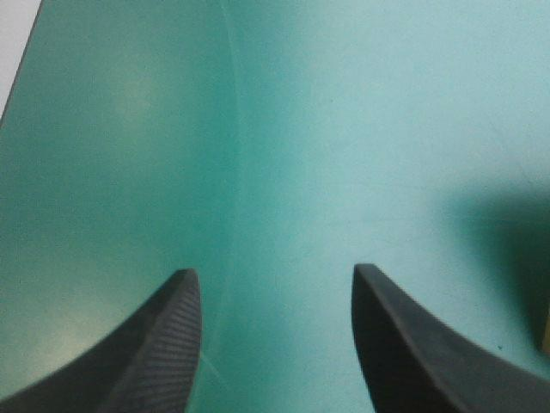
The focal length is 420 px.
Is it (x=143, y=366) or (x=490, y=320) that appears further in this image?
(x=490, y=320)

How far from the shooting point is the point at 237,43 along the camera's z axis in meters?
0.362

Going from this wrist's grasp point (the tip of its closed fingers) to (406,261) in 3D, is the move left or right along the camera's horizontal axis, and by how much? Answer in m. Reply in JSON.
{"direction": "right", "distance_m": 0.095}

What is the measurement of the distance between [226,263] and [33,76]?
0.225 meters

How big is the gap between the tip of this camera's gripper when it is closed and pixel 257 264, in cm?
18.8

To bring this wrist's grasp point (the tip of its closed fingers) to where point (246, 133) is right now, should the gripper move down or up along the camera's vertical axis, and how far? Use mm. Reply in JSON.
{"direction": "up", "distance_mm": 72}

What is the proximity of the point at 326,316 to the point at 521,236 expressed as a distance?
153 millimetres

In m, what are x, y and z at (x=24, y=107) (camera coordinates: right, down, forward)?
(-0.198, -0.062, 0.345)

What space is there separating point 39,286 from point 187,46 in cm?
21.8

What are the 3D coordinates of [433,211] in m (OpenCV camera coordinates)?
(0.120, 0.019, 0.316)

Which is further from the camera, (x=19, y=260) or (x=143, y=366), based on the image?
(x=19, y=260)

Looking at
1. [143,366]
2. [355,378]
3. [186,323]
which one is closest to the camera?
[143,366]

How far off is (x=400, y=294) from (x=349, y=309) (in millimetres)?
209

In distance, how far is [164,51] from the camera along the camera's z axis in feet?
1.181

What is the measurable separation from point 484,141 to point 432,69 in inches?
2.86

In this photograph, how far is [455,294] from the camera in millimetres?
298

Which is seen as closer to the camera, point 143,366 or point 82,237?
point 143,366

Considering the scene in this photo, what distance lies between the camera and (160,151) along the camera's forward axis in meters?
0.333

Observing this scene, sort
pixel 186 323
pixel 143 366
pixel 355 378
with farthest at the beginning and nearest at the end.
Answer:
pixel 355 378
pixel 186 323
pixel 143 366

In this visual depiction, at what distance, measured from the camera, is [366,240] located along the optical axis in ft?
1.017

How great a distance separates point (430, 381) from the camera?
66 millimetres

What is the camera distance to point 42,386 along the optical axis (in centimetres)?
6.7

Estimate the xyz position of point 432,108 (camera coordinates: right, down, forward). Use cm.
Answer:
(12.9, -6.1, 34.3)

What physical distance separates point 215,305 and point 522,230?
22.8 centimetres

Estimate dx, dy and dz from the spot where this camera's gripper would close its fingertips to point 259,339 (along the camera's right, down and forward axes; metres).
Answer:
(-0.009, 0.074, 0.170)

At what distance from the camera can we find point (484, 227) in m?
0.313

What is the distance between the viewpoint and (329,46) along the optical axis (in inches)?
14.22
